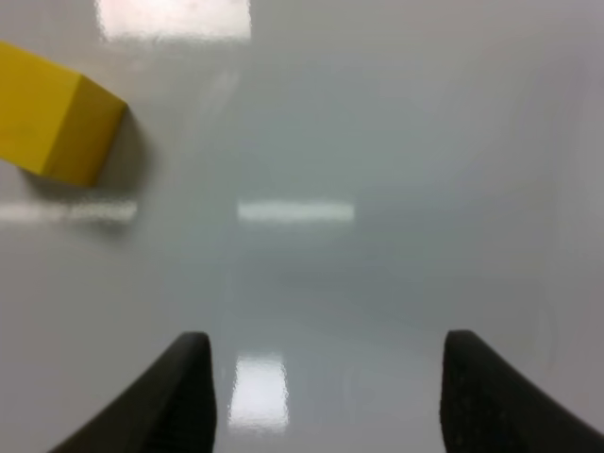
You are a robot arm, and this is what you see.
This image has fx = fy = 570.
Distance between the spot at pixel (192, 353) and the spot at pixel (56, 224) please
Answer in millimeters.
~167 mm
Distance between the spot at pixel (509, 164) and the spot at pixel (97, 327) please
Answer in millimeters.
~197 mm
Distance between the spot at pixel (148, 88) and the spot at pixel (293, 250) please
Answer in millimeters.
~94 mm
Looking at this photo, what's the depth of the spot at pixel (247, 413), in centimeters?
~25.8 cm
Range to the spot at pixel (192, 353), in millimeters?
~106 mm
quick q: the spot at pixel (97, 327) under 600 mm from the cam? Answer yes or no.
Yes
